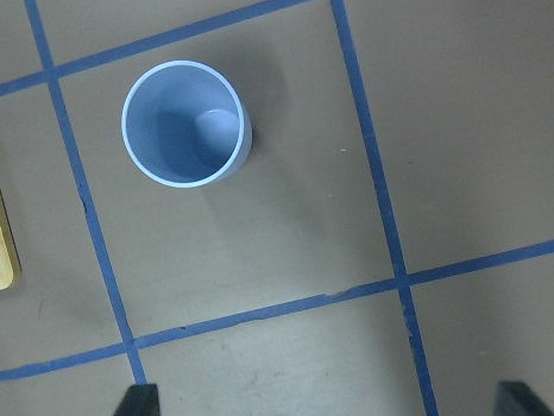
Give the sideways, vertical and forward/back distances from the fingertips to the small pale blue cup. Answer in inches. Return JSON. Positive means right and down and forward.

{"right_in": -3.8, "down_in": -3.2, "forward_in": 11.9}

